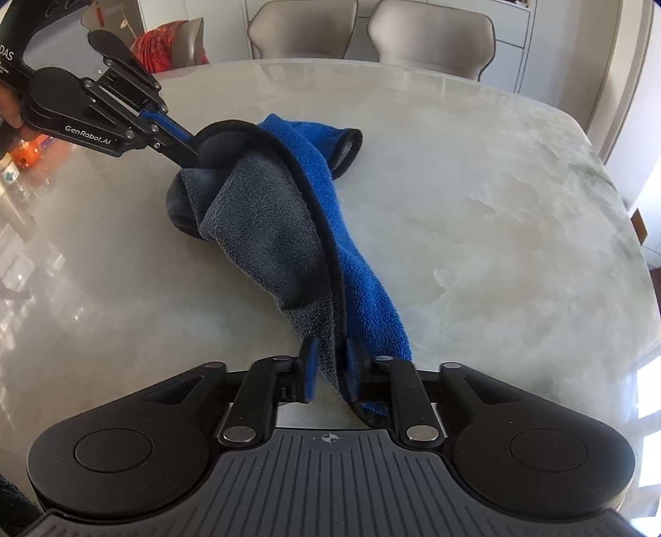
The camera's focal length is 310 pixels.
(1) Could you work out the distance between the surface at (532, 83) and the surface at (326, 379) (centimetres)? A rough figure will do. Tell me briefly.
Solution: distance from the surface at (532, 83) to the surface at (326, 379) is roughly 139 centimetres
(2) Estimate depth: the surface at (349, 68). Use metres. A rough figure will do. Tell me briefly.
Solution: Seen from the camera, the surface at (349, 68) lies at a depth of 0.50 metres.
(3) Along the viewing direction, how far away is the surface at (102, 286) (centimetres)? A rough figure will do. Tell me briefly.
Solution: The surface at (102, 286) appears at a camera distance of 22 centimetres.
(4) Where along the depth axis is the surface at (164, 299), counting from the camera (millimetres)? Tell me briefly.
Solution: The distance between the lens and the surface at (164, 299) is 214 millimetres.
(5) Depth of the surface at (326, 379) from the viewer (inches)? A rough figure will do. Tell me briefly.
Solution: From the lens, the surface at (326, 379) is about 7 inches away.
